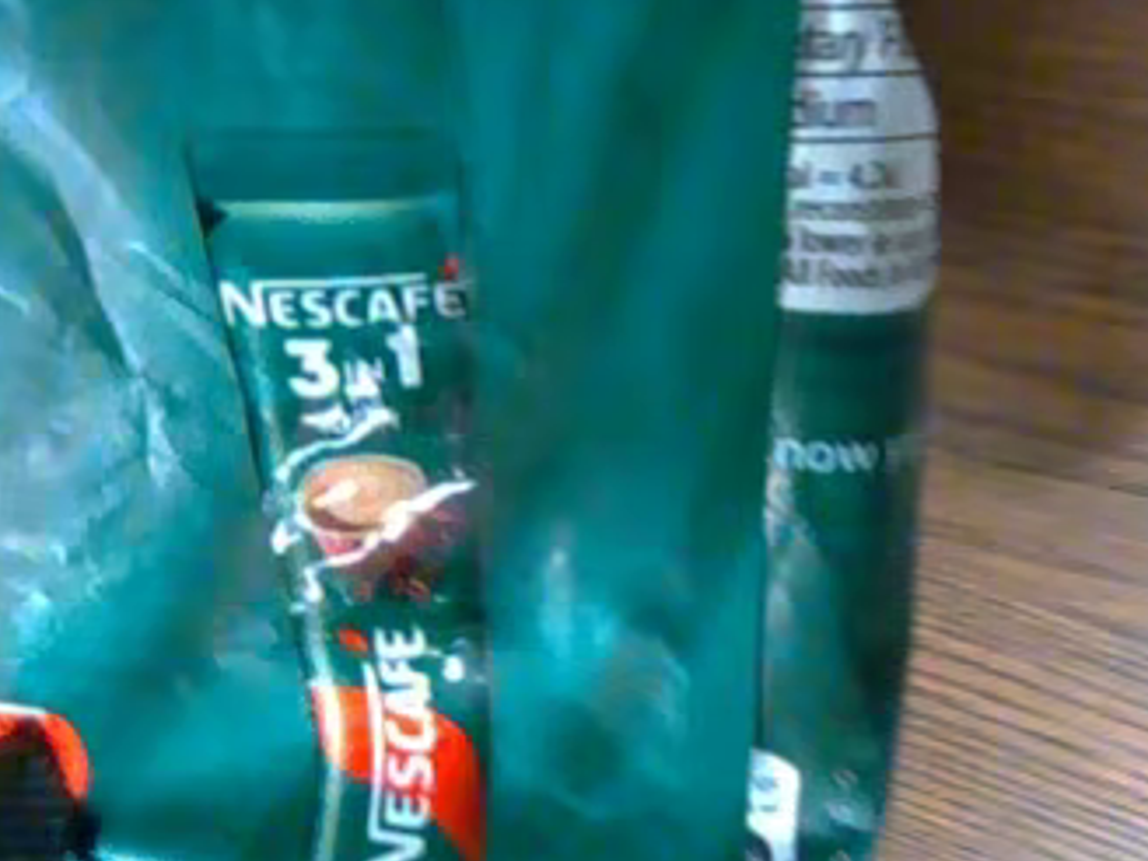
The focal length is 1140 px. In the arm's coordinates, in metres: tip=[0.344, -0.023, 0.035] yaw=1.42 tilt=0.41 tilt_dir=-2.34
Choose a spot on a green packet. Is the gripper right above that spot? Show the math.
Green packet: pixel (330, 204)
Going straight down, the gripper lands at: (653, 796)
Offset right in the image ≈ -0.017 m
Offset up in the image ≈ 0.050 m
Image right, in the arm's axes = (cos(yaw), sin(yaw)) = (cos(1.42), sin(1.42)) = (0.150, 0.989)
Image up, in the arm's axes = (-sin(yaw), cos(yaw)) = (-0.989, 0.150)
Move = offset right · image right + offset up · image up = -0.017 · (0.150, 0.989) + 0.050 · (-0.989, 0.150) = (-0.052, -0.009) m
Target = tip + move = (0.344, -0.023) + (-0.052, -0.009) = (0.292, -0.032) m
Length of the move = √((-0.052)² + (-0.009)²) = 0.053 m
Lined up (within 0.02 m)? 0.053 ≥ 0.02, so no
